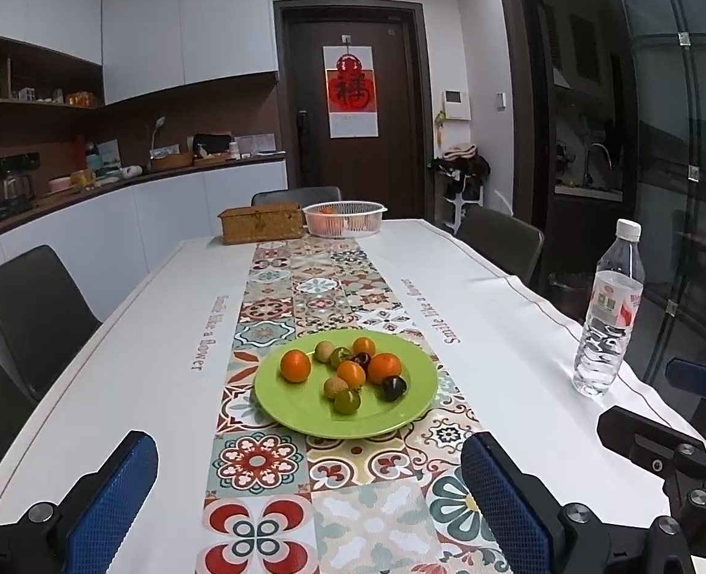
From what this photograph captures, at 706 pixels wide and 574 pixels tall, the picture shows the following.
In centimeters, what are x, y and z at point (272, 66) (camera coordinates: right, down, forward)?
(-39.3, -120.6, 174.2)

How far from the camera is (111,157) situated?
6.364ft

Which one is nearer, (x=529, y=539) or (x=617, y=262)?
(x=529, y=539)

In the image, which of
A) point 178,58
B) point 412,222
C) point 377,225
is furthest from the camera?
point 178,58

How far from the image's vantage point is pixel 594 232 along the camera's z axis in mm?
2106

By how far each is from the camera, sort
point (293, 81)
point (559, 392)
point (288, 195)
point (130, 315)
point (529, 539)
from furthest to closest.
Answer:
1. point (293, 81)
2. point (288, 195)
3. point (130, 315)
4. point (559, 392)
5. point (529, 539)

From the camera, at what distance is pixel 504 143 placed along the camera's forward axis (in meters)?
1.956

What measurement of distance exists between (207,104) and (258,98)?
12.55 inches

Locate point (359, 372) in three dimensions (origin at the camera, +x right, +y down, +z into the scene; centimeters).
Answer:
(0.9, 9.9, 42.6)

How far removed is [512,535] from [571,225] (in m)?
2.438

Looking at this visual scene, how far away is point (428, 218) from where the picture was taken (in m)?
2.526

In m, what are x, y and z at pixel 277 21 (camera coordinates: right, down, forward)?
(-0.369, -1.525, 1.706)

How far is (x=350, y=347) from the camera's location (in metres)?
0.510

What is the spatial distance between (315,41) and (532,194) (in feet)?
5.526

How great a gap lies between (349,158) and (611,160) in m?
2.137

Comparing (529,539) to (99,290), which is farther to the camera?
(99,290)

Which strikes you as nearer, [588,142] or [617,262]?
[617,262]

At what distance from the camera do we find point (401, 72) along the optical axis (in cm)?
230.7

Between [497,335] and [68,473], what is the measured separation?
0.615 metres

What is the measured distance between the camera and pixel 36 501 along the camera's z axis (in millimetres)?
234

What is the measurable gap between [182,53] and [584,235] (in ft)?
8.591

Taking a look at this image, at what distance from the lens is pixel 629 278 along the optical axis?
1.124 ft

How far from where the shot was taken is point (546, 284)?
2.098 meters
